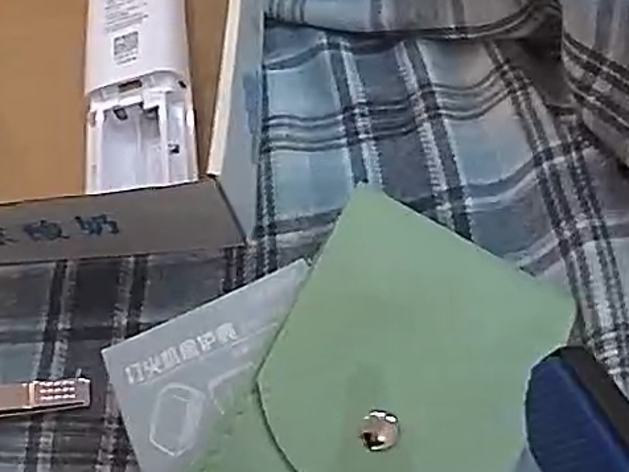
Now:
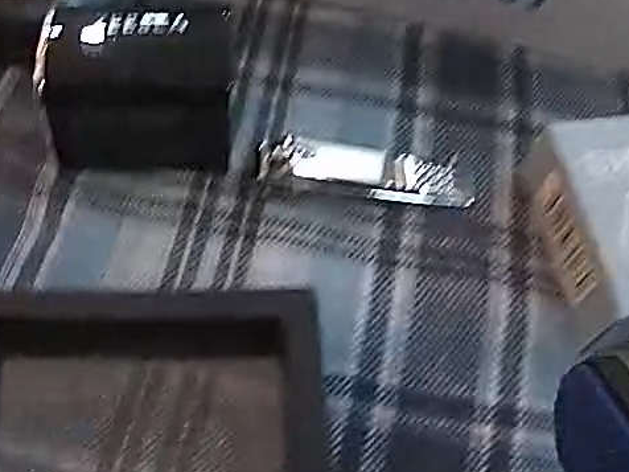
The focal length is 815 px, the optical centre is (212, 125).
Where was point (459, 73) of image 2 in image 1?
[90, 294]
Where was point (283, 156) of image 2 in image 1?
out of view
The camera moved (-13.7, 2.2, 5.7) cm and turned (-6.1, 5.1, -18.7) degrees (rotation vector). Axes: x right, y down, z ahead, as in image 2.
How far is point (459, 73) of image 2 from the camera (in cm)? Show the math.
Same point in image 1: (90, 294)
Lens distortion: too large to triangulate
Estimated depth ≈ 20.1 cm
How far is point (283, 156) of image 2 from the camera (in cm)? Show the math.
Same point in image 1: out of view, so can't triangulate
Estimated depth ≈ 17.6 cm
